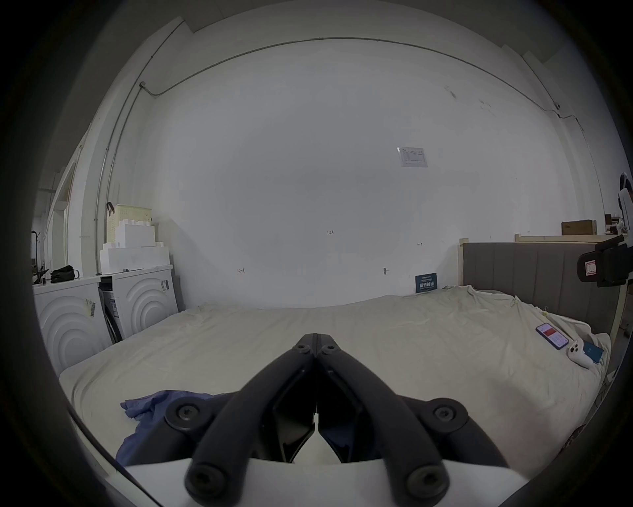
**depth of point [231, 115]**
1.20 m

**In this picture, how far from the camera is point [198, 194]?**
1.25 m

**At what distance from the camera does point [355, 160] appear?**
1.16 m

